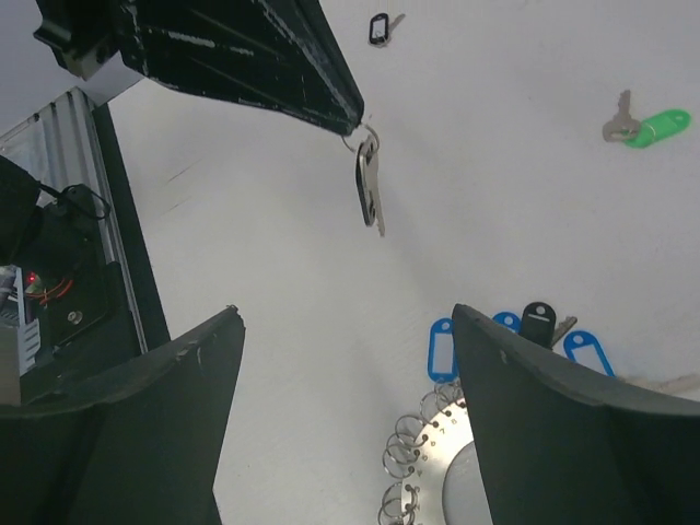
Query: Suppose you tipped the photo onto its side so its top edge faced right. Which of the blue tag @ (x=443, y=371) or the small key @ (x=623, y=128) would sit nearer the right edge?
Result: The small key
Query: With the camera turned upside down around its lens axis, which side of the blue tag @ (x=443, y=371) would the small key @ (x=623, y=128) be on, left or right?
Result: Left
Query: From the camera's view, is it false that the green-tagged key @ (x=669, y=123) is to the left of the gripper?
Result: Yes
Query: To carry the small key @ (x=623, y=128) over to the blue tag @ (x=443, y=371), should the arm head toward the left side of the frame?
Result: Yes
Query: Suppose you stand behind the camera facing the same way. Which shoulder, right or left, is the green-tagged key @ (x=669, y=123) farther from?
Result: Left
